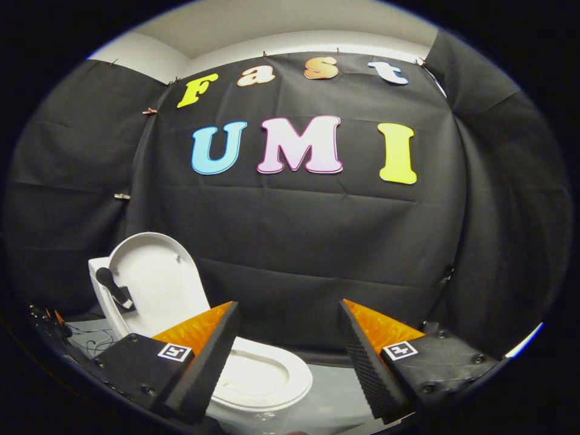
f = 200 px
The estimated depth of the black cloth wall at (310, 241) from the camera is 72.7 cm.
The z-distance from the camera to point (305, 222) is 73.7 cm.
The depth of point (142, 325) is 33.3 cm.
Along the camera's viewing axis, point (379, 206) is 67.1 cm out.
Seen from the camera, point (135, 281) lies at a depth of 36.4 cm.
